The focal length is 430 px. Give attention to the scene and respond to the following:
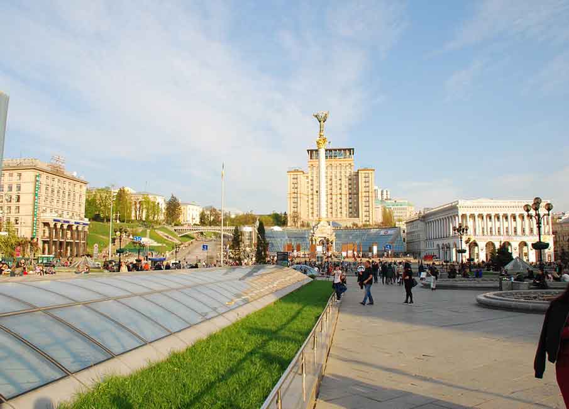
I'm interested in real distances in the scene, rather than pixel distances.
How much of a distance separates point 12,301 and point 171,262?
45016 millimetres

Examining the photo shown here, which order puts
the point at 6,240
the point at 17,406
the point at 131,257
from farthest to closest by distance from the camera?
the point at 131,257, the point at 6,240, the point at 17,406

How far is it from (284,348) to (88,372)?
3.63 metres

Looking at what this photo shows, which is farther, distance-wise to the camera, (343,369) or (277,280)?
(277,280)

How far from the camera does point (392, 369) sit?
7.68 m

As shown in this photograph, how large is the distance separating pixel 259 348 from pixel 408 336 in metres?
4.79

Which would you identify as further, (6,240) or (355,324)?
(6,240)

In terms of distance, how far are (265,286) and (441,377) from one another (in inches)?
495

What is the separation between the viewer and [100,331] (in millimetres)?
6656

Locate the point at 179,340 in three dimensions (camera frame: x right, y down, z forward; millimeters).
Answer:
(-1975, 2561, 8047)

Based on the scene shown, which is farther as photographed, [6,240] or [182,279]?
[6,240]

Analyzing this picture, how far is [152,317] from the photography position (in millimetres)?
8492

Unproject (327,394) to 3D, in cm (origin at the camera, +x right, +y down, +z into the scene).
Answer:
(64, 282, 634)

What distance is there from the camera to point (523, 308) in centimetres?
1530

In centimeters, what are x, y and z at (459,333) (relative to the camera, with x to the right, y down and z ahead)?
(460, 339, 1121)

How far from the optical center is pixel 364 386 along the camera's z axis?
22.0 feet

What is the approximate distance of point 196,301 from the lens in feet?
37.6

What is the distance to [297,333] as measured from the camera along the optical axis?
387 inches

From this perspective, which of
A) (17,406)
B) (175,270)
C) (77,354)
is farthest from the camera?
(175,270)

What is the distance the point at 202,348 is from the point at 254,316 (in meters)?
4.70

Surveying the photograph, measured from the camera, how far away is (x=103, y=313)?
7.44 meters

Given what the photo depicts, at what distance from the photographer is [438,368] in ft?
25.4

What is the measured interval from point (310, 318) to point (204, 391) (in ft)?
23.5
